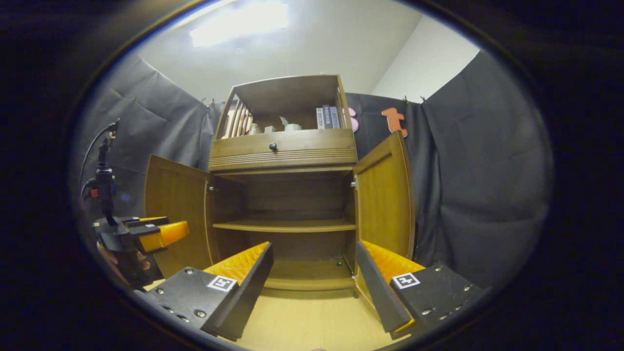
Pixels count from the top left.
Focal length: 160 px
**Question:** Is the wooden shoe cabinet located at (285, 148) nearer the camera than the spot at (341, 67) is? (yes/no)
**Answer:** yes

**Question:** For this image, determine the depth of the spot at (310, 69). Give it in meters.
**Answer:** 1.774

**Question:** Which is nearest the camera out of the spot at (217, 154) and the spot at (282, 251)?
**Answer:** spot at (217, 154)

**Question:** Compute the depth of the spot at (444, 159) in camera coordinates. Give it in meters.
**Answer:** 0.795

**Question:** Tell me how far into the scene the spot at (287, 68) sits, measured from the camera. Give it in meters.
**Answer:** 1.673

